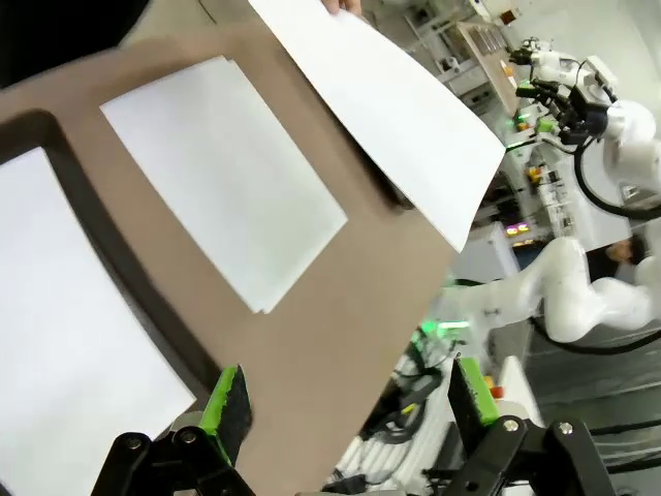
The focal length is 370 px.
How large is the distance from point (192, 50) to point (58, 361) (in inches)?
16.70

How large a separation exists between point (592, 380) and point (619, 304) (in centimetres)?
228.2

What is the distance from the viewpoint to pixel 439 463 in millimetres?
857

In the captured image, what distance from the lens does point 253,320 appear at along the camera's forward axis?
0.414 m

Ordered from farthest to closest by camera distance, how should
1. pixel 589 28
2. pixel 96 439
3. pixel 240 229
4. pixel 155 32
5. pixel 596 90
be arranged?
pixel 589 28, pixel 155 32, pixel 596 90, pixel 240 229, pixel 96 439

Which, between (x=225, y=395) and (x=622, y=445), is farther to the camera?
(x=622, y=445)

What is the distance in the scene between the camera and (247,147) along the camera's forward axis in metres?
0.464

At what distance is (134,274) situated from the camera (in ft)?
1.026

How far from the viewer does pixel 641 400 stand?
6.383 ft

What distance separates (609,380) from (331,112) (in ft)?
9.741

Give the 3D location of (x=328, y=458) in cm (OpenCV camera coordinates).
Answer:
(-0.9, 25.5, 44.4)

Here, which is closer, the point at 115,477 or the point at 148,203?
the point at 115,477

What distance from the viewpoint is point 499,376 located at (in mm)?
1119

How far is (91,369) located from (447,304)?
827 mm

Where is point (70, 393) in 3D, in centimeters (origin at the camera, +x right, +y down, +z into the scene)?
(-23.1, 11.2, 25.3)

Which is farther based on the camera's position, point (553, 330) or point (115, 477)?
point (553, 330)

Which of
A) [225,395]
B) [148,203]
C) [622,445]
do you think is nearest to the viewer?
[225,395]

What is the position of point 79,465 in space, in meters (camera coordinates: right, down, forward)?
(-0.226, 0.177, 0.237)

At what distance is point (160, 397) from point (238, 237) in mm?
201

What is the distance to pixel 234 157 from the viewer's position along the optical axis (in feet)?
1.466

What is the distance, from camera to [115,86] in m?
0.344

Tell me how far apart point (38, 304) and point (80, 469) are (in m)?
0.150

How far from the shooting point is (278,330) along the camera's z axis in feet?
1.434
